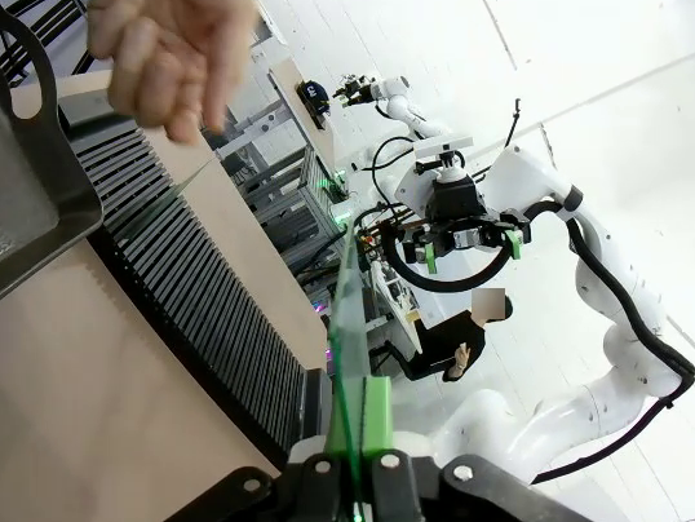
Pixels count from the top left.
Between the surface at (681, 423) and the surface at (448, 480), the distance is 320 centimeters.
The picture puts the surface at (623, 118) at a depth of 387 centimeters.
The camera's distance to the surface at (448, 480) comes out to 11 centimeters.
